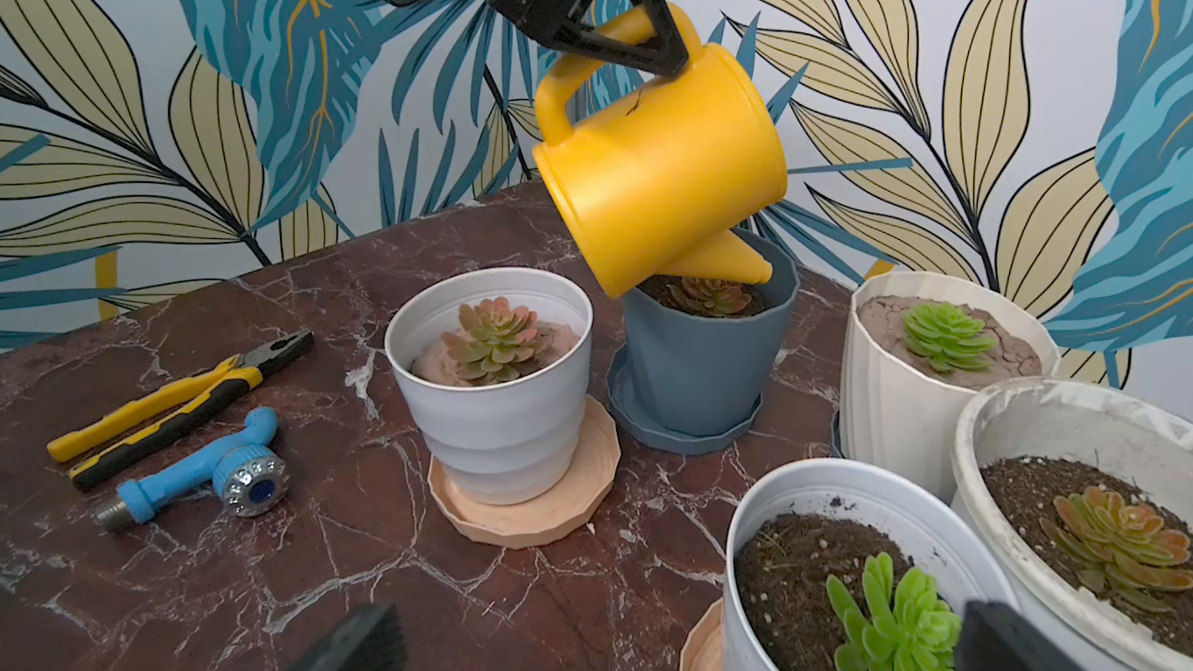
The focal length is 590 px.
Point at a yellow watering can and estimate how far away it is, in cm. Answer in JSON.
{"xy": [663, 160], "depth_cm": 32.1}
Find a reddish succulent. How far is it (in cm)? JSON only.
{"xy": [706, 298], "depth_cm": 45.1}
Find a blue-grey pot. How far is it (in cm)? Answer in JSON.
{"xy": [706, 362], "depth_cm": 41.4}
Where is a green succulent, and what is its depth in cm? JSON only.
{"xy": [899, 644], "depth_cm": 24.5}
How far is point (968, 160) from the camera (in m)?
0.584
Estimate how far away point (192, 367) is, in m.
0.503
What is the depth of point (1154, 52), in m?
0.468
